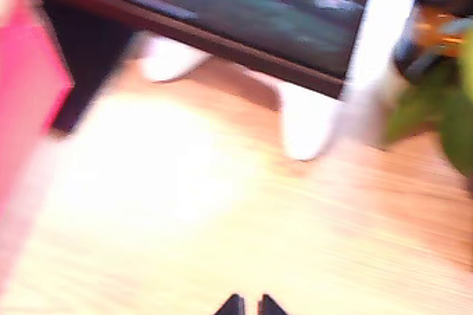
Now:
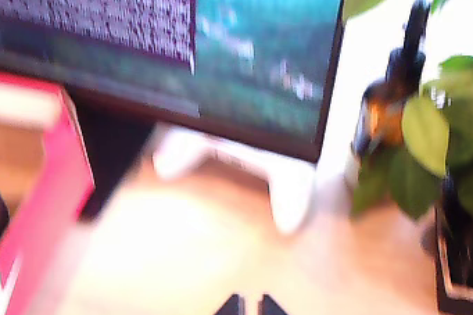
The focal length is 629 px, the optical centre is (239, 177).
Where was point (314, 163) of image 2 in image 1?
[339, 89]
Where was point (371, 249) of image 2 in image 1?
[402, 186]
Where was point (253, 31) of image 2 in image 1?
out of view
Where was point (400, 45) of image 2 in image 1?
out of view
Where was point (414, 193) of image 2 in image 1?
[467, 143]
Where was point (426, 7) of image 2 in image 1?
out of view
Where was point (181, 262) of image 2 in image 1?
[172, 193]
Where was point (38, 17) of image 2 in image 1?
out of view
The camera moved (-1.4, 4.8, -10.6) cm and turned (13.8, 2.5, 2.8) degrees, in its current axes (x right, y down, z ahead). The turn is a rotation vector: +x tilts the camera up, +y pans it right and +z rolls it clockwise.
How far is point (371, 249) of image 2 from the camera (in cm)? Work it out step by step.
Same point in image 1: (402, 186)
Lens distortion: small
Without the rotation = (402, 186) rotated by (-13.8, -2.5, -2.8) degrees = (382, 332)
Shift in y = 332 - 249 = 83 px
Pixels from centre = 332 - 177 = 155 px
Depth = (focal length · move down - pixels from centre · move ahead) / shift = (629 · 4.8 - 155 · (-10.6)) / 83 = (3019.2 - (-1643)) / 83 = 4662.2 / 83 = 56.2 cm
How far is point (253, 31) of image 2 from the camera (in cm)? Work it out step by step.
Same point in image 1: out of view, so can't triangulate
Depth ≈ 41.9 cm
